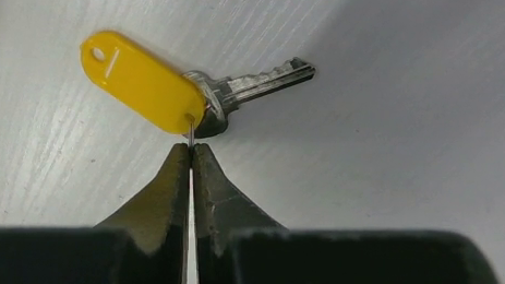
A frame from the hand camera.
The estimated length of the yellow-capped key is 5 centimeters.
